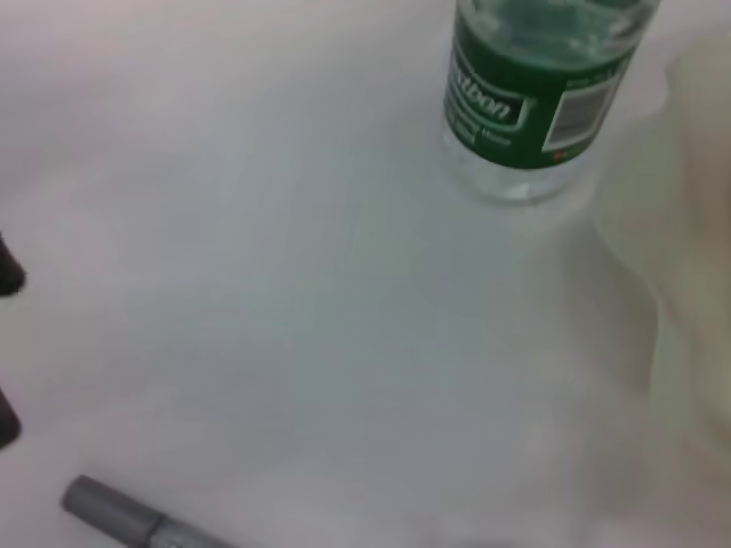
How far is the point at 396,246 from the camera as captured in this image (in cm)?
27.3

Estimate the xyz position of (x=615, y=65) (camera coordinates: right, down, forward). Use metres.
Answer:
(0.073, -0.064, 0.211)

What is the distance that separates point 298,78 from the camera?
31.0cm

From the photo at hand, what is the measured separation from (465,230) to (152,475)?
0.479 feet

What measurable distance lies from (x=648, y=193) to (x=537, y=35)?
0.065 m

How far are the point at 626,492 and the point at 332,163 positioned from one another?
6.56 inches

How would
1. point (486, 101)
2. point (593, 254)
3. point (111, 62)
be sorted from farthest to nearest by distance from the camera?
point (111, 62) > point (593, 254) > point (486, 101)

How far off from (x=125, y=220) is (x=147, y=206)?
11 mm

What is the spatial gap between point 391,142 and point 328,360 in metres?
0.100

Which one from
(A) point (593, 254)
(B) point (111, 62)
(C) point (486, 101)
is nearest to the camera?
(C) point (486, 101)

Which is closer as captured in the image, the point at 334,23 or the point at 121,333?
the point at 121,333

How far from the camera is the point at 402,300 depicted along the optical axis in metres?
0.263

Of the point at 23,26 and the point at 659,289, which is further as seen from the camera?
the point at 23,26

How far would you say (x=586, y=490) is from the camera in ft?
0.763

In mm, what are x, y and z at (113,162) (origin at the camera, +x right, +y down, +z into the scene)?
(-108, -47, 291)

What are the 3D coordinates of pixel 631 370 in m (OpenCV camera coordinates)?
(0.093, 0.034, 0.250)

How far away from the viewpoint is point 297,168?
28.9cm

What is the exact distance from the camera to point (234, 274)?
26.8 centimetres

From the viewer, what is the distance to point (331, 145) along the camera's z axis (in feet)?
0.964

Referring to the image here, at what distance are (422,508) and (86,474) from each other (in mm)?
113

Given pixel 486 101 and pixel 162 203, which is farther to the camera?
pixel 162 203

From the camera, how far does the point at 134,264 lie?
27.0 centimetres

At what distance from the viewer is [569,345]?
0.835 ft
